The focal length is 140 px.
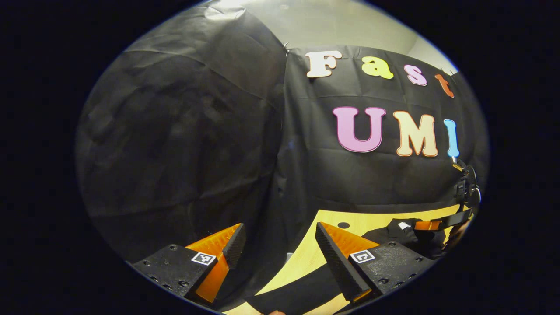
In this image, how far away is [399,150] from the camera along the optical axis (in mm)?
561

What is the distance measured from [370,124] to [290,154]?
53.3 centimetres

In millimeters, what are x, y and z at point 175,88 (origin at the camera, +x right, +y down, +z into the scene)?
(-225, -174, 196)

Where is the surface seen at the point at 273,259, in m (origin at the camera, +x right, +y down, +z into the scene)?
(-0.044, 0.736, 0.671)

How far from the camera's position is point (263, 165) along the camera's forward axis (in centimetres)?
59.2

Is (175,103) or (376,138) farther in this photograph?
(376,138)

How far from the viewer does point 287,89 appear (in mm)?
838

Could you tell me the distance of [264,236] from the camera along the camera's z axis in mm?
652

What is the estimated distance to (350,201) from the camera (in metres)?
0.734

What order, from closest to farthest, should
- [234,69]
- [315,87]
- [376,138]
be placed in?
[234,69], [376,138], [315,87]

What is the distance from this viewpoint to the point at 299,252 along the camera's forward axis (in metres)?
0.329

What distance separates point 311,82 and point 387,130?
591 millimetres

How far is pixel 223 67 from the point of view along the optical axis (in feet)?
1.012

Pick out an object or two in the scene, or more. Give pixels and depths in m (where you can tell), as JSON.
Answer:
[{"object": "table", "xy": [306, 258], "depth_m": 0.299}, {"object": "garment", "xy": [406, 238]}]

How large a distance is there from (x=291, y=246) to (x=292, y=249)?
3.3cm

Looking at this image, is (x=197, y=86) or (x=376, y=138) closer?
(x=197, y=86)

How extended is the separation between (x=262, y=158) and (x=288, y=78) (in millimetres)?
710

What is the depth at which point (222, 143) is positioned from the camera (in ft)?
1.184
